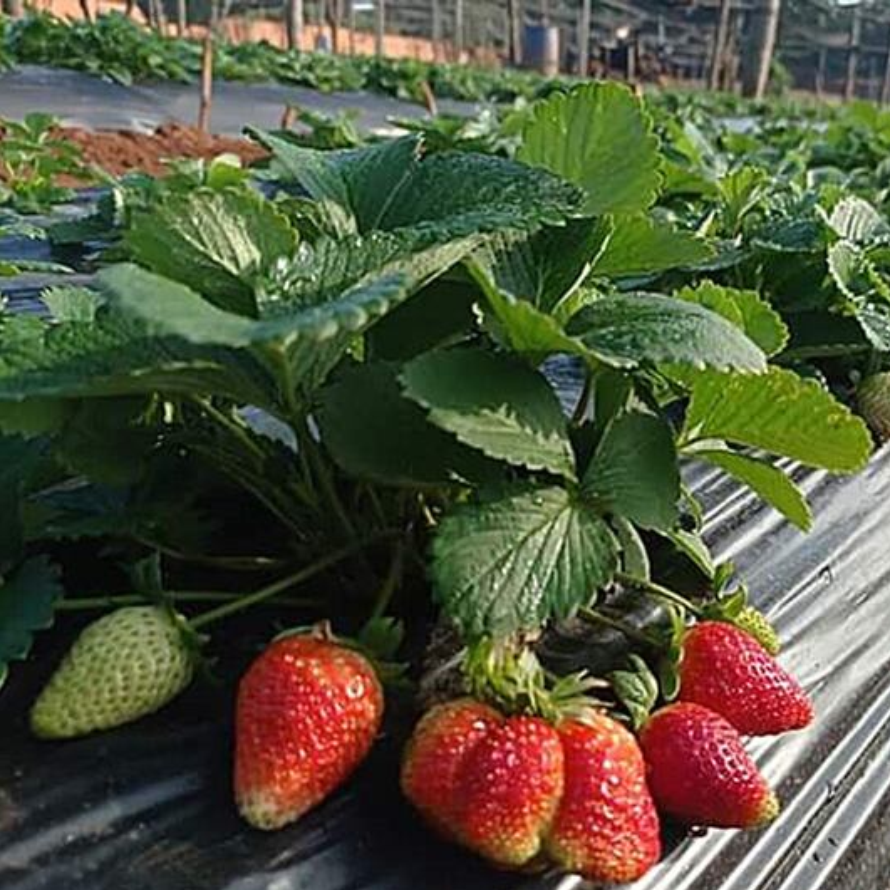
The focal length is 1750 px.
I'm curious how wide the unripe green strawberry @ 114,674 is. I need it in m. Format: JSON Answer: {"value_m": 0.025}
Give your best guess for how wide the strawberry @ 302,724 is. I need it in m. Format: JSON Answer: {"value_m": 0.032}
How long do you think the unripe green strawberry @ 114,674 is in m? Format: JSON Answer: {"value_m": 0.042}
